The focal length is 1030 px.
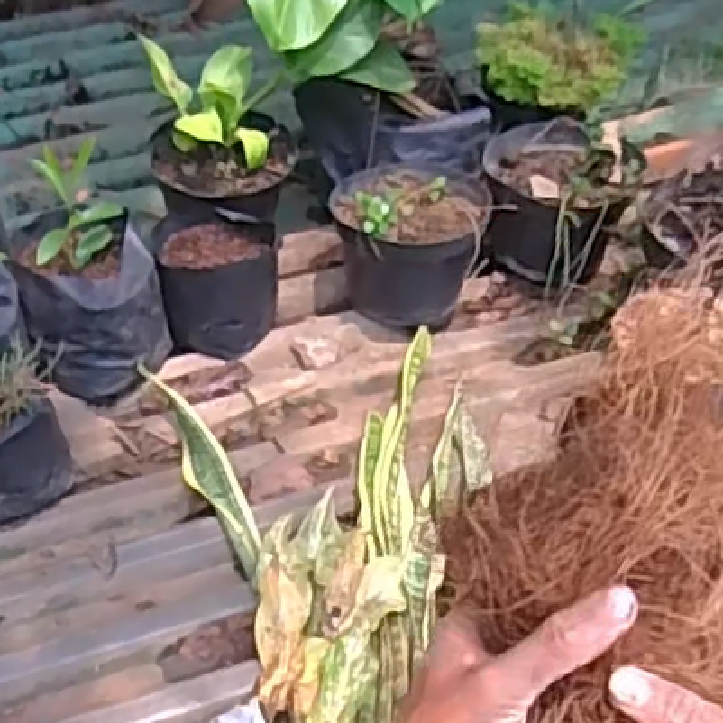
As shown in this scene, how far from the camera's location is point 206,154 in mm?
1186

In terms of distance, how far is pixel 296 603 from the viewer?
2.824ft

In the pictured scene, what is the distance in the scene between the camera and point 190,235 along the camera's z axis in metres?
1.15

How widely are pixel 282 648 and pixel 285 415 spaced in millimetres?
315

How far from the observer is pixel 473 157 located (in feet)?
4.11

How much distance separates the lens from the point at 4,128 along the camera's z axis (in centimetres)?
147.8

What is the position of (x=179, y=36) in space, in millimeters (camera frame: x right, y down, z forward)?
(-299, -511, 1700)

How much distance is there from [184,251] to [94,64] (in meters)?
0.62

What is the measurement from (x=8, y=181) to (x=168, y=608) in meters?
0.71

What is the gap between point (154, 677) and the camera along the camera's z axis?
2.800ft

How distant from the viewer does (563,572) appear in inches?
15.35

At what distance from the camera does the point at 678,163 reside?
1453 millimetres

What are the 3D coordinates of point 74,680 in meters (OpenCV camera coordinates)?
(-0.246, 0.274, 0.833)

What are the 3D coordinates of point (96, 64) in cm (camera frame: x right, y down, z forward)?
(-41.1, -45.0, 160.3)

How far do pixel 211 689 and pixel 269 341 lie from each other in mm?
439

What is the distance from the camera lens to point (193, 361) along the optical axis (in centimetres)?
112.5

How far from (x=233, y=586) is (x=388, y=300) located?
0.40 metres
